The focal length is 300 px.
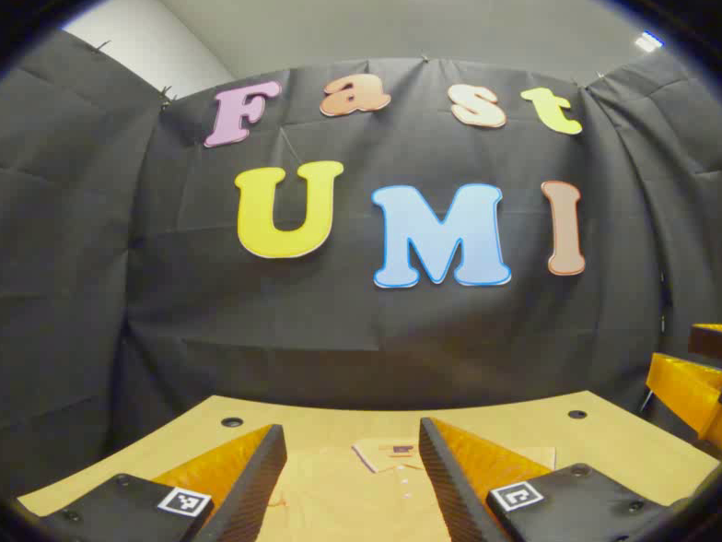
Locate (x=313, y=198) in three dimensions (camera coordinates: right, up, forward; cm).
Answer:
(-14.0, 24.8, 85.3)

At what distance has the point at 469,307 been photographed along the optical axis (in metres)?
0.752

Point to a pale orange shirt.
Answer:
[349, 524]

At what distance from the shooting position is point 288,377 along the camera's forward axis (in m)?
0.776

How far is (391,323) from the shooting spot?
77.3 centimetres

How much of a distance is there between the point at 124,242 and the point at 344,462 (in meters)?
1.157

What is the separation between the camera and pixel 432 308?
0.765 meters

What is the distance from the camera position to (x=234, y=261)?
85.0 centimetres

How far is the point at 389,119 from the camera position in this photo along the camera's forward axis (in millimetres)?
881

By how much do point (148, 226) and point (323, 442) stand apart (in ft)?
3.342

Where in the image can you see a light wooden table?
(588, 432)

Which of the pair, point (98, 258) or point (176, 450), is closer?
point (176, 450)

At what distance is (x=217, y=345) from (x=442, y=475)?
2.890 feet

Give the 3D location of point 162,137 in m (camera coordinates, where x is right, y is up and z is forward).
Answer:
(-0.854, 0.692, 0.954)

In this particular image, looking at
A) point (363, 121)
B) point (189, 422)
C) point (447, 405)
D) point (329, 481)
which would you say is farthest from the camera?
point (363, 121)

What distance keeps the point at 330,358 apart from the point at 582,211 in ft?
3.073

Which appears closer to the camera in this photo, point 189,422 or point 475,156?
point 189,422

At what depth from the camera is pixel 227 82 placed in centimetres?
97.9

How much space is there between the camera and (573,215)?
2.394 ft
